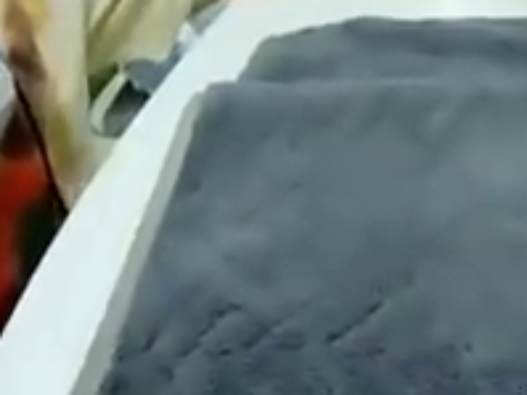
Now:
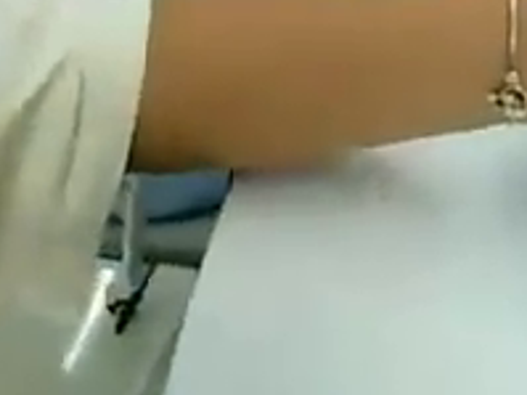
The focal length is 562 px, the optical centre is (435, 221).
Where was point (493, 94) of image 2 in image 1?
out of view
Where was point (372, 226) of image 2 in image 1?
out of view
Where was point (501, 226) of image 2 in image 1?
out of view
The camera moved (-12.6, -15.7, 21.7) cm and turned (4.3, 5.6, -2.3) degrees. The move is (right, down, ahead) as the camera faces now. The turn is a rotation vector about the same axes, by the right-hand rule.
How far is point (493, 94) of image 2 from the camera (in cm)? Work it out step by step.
In image 1: out of view, so can't triangulate
Depth ≈ 18.6 cm
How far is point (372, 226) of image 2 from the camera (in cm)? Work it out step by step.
In image 1: out of view, so can't triangulate
Depth ≈ 20.4 cm
